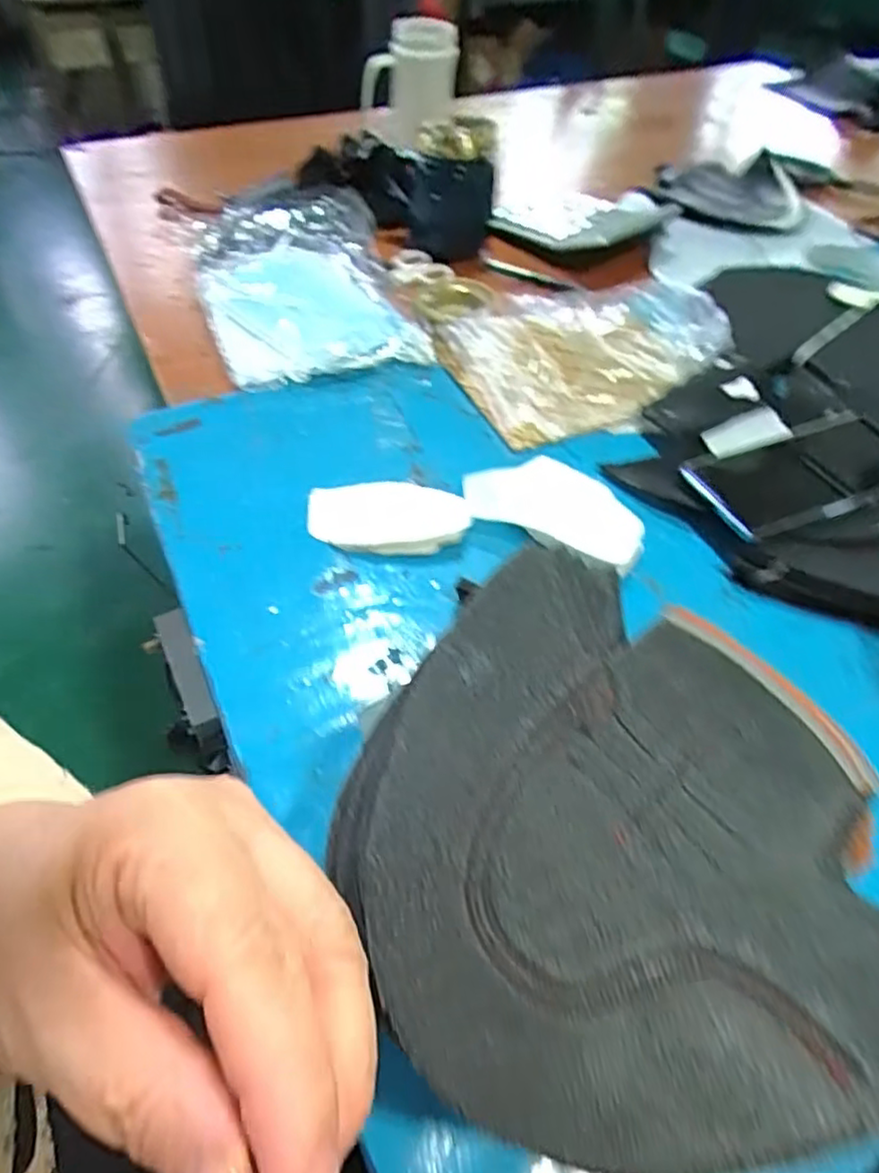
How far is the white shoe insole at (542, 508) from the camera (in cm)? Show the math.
Edge pixels: (464, 477), (643, 546)
Real size ≈ 12.3 cm
Size in pixels = √((643 − 464)² + (546 − 477)²) = 192 px
Focal length ≈ 660 px
Depth = focal length × real size / size in pixels = 660 × 12.3 / 192 = 42.3 cm
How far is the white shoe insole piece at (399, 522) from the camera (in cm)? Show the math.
Edge pixels: (306, 519), (473, 519)
Real size ≈ 10.8 cm
Size in pixels = 473 − 306 = 167 px
Depth = focal length × real size / size in pixels = 660 × 10.8 / 167 = 42.7 cm
